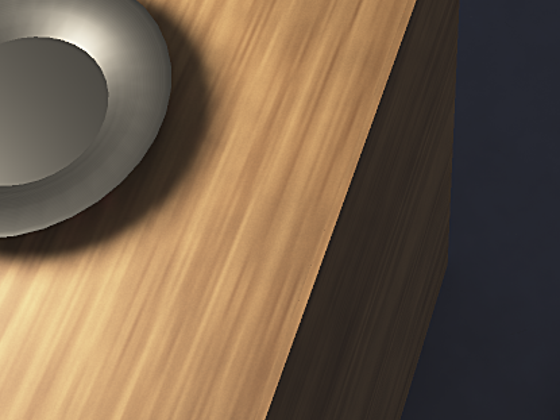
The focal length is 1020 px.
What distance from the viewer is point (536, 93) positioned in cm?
108.0

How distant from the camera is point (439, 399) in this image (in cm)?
93.5

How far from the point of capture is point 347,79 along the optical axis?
19.71 inches

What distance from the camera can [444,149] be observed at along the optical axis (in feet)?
2.508

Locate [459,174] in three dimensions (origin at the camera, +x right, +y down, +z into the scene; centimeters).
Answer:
(18.4, -3.6, 104.5)

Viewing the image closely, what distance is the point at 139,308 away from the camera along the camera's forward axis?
0.456 m

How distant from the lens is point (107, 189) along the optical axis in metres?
0.469

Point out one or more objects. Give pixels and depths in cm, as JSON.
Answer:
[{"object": "plate", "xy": [12, 103], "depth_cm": 51.4}]

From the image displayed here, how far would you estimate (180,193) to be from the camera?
482 millimetres

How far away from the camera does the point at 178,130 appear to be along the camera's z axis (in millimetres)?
499

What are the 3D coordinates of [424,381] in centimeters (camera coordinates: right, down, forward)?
(13.5, 16.0, 94.5)
